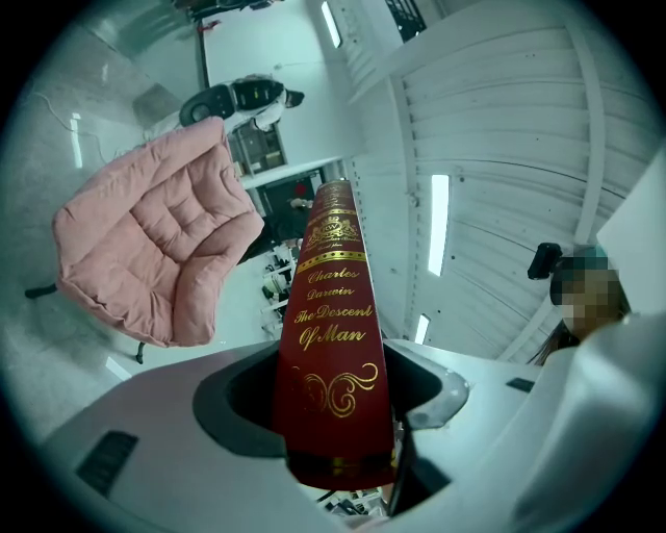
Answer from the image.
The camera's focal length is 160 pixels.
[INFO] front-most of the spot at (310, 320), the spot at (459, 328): the spot at (310, 320)
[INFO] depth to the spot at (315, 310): 95 millimeters
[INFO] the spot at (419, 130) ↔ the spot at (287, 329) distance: 2434 millimeters
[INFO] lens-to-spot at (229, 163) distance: 568 millimeters
